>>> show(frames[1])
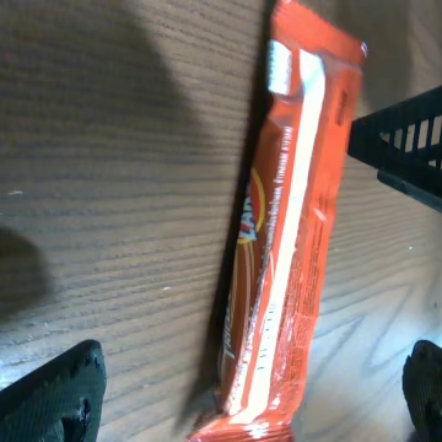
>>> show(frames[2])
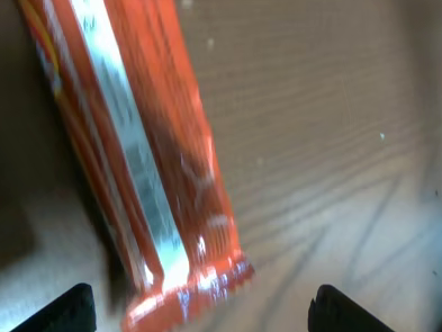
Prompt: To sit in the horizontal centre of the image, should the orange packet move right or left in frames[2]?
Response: Right

